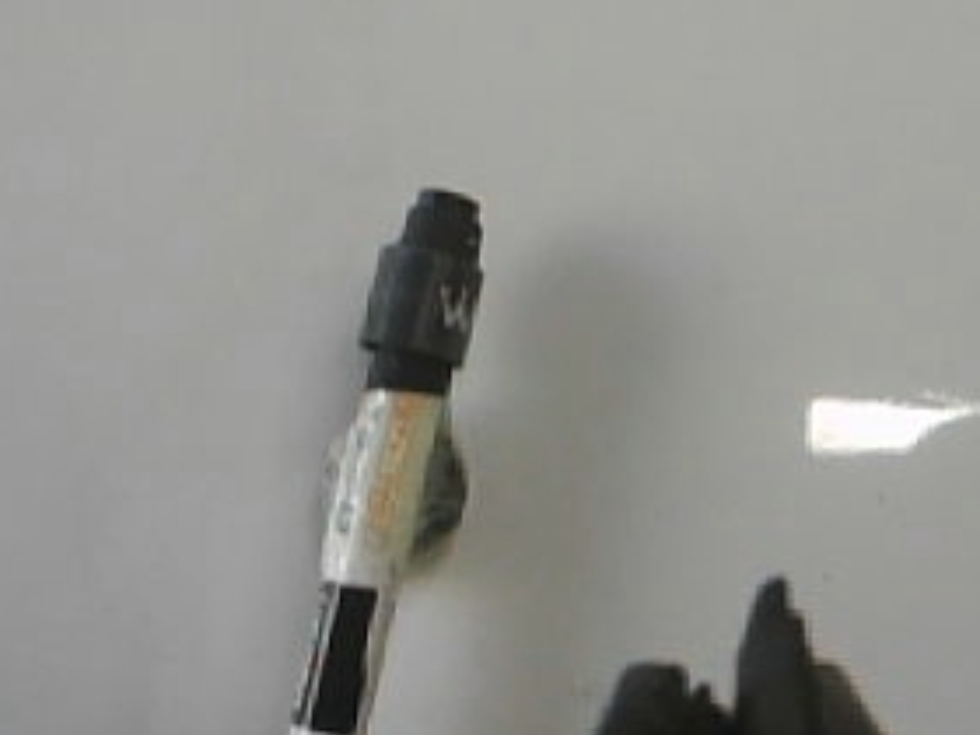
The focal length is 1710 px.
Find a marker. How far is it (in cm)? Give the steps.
Pixel: (425, 299)
Edges: (326, 529), (411, 550)
Size in the image = sqrt((411 - 326)^2 + (550 - 529)^2) = 88 px
True size: about 1.7 cm
Distance from the camera = focal length * true size / size in the image = 1710 * 1.7 / 88 = 33.0 cm
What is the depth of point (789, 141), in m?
0.376
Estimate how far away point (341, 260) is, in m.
0.369
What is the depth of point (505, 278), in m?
0.371
